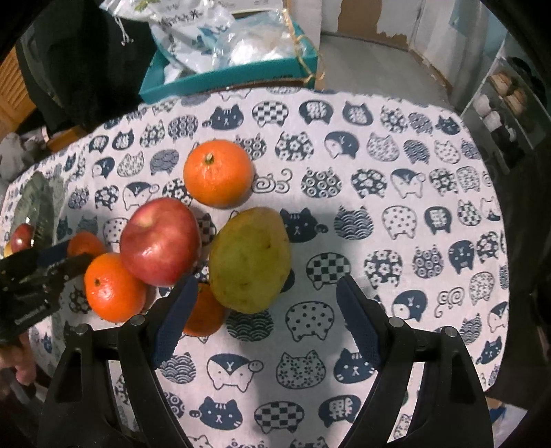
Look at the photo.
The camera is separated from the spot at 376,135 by 20.9 centimeters.
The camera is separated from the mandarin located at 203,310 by 14.1 centimeters.
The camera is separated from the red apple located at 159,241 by 13.4 centimeters.
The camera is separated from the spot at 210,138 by 22.5 centimeters.
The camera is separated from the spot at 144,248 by 13.2 centimeters.
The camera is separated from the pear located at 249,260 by 12.9 centimeters.
